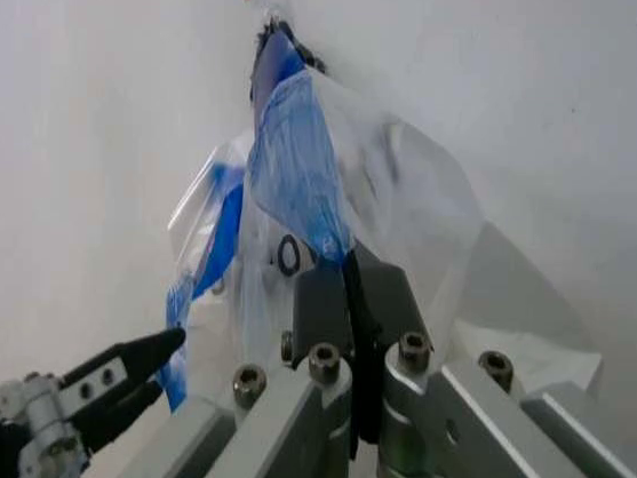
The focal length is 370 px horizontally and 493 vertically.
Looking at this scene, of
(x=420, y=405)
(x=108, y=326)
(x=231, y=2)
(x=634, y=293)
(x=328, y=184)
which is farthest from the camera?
(x=108, y=326)

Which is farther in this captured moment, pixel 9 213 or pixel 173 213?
pixel 9 213

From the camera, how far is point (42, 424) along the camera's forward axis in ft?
0.560

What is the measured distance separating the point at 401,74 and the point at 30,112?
590 mm

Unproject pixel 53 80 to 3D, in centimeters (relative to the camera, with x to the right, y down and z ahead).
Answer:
(-40.8, -18.2, 54.8)

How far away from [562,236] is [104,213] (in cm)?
56.2

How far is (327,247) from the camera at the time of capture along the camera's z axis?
0.418 ft

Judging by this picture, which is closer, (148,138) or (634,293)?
(634,293)

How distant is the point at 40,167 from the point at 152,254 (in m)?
0.260

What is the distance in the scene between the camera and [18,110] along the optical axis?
58.6 centimetres

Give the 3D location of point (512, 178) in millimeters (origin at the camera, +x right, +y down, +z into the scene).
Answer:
(167, -39, 327)

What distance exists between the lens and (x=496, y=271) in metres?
0.335

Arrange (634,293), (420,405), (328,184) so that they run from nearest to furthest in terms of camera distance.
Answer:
1. (420,405)
2. (328,184)
3. (634,293)

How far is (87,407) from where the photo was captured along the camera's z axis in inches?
7.31

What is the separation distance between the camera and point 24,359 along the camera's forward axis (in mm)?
642

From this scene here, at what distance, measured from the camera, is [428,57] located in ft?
1.134

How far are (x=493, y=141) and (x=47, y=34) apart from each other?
62.6cm

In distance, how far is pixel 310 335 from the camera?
0.099 m

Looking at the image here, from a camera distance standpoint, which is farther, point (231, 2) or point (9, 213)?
point (9, 213)

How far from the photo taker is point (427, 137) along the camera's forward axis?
1.148 ft

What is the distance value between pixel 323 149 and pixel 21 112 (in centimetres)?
68.0

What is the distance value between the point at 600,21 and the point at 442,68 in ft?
0.383

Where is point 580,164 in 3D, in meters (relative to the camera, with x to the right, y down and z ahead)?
(0.212, -0.045, 0.308)
